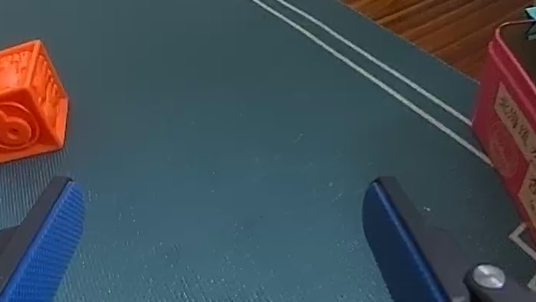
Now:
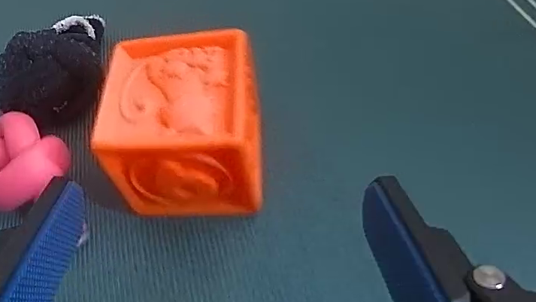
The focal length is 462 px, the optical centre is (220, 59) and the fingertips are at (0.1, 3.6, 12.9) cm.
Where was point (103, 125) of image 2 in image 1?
out of view
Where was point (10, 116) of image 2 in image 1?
out of view
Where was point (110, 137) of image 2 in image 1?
out of view
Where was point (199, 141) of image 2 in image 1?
[7, 91]
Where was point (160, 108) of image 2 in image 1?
out of view
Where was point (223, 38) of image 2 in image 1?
[28, 46]
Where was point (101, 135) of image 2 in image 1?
out of view
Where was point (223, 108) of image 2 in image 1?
[23, 76]
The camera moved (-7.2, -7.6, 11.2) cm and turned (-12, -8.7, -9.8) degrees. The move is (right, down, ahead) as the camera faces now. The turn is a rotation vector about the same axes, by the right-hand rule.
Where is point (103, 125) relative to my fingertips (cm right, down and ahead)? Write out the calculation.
Match in image 1: out of view, so can't triangulate
Estimated depth ≈ 15.0 cm
Right of the camera = (x − centre x) × depth ÷ focal length = (103 − 220) × 15.0 ÷ 462 = -3.8 cm
Down from the camera = (y − centre y) × depth ÷ focal length = (125 − 59) × 15.0 ÷ 462 = 2.1 cm
Offset = (right, down, depth) − fingertips = (-3.8, 2.1, 15.0) − (0.1, 3.6, 12.9) = (-3.9, -1.5, 2.1) cm
Is that point where the fingertips would close? no
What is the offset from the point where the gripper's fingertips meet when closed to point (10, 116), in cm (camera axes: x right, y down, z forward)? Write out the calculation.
Match in image 1: out of view, so can't triangulate
Estimated depth ≈ 18.5 cm
Right of the camera ≈ -9.1 cm
Down from the camera ≈ 2.4 cm
Offset = (right, down, depth) − fingertips = (-9.1, 2.4, 18.5) − (0.1, 3.6, 12.9) = (-9.2, -1.2, 5.6) cm
Is that point where the fingertips would close? no
